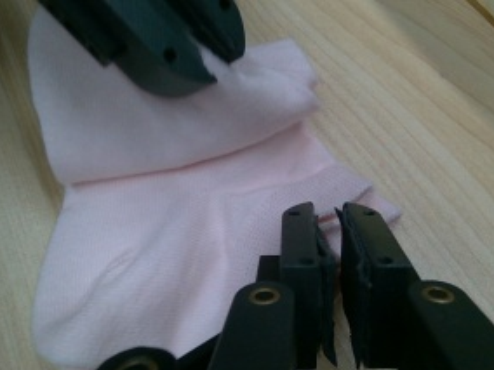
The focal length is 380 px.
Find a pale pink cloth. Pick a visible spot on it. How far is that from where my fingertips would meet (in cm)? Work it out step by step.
Where the fingertips would meet: pixel (324, 237), depth ≈ 11.2 cm
Pale pink cloth: pixel (183, 171), depth ≈ 10.7 cm
Ahead = object depth - fingertip depth = 10.7 - 11.2 = -0.5 cm
Right of the fingertips ≈ -4.0 cm
Down from the fingertips ≈ -1.9 cm
Total distance = √(ahead² + right² + down²) = √((-0.5)² + (-4.0)² + (-1.9)²) = 4.5 cm
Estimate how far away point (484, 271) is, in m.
0.119
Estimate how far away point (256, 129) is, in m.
0.106
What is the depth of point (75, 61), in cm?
9.6
